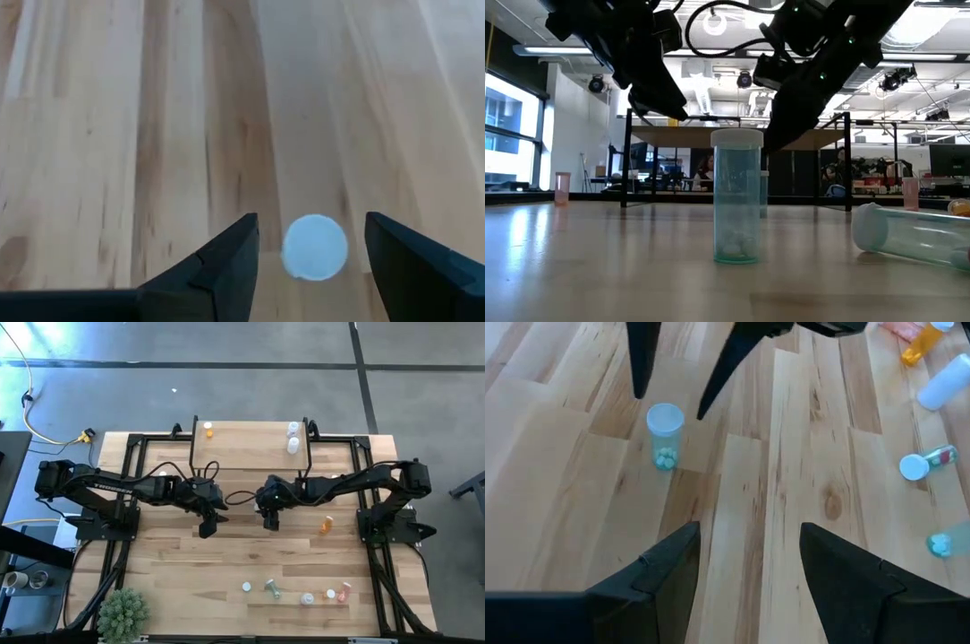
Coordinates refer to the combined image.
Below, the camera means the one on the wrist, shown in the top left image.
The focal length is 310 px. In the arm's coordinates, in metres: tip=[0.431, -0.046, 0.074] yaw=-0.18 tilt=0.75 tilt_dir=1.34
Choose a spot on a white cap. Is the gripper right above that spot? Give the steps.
White cap: at (314, 246)
Going straight down, the gripper lands at: (311, 234)
Offset right in the picture: about 0.001 m
Offset up in the picture: about -0.005 m
Picture right, in the arm's axes = (cos(yaw), sin(yaw)) = (cos(-0.18), sin(-0.18)) = (0.984, -0.179)
Picture up, in the arm's axes = (-sin(yaw), cos(yaw)) = (0.179, 0.984)
Move = offset right * picture right + offset up * picture up = 0.001 * (0.984, -0.179) + (-0.005) * (0.179, 0.984) = (0.000, -0.005) m
Goal = tip + move = (0.431, -0.046) + (0.000, -0.005) = (0.431, -0.051) m
Length of the move = sqrt(0.000^2 + (-0.005)^2) = 0.005 m
Lined up (within 0.02 m)? 0.005 < 0.02, so yes
